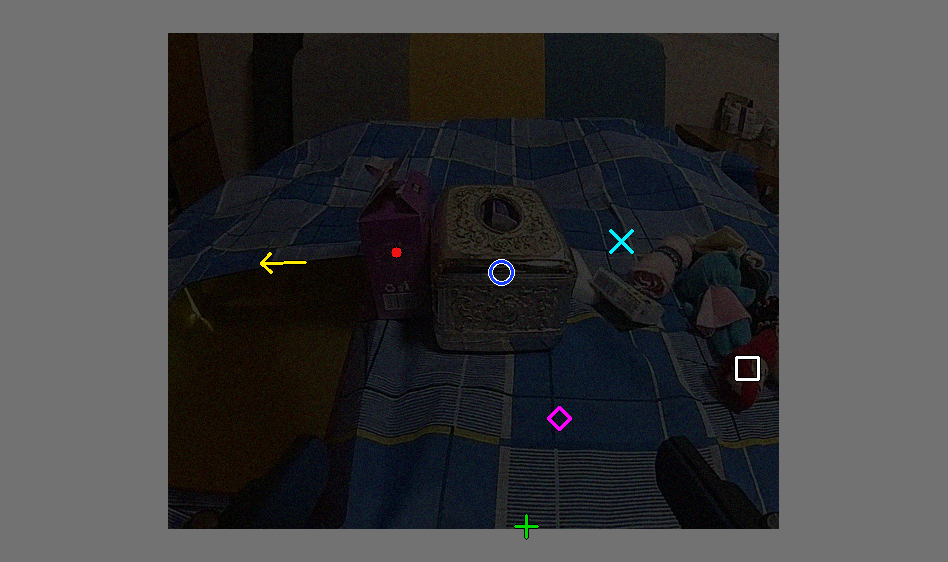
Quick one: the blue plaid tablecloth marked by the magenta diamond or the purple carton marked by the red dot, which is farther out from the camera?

purple carton

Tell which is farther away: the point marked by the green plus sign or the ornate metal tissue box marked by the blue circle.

ornate metal tissue box marked by the blue circle

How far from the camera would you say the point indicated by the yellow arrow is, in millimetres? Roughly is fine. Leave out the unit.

520

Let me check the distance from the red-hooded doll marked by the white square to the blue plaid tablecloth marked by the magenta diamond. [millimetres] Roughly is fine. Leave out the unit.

182

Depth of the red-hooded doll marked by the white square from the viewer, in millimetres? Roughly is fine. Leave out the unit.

285

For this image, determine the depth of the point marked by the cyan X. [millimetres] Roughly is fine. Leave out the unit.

541

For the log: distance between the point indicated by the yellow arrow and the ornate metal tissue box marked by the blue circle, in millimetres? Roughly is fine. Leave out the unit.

394

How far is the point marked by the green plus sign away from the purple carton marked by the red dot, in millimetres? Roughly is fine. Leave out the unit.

259

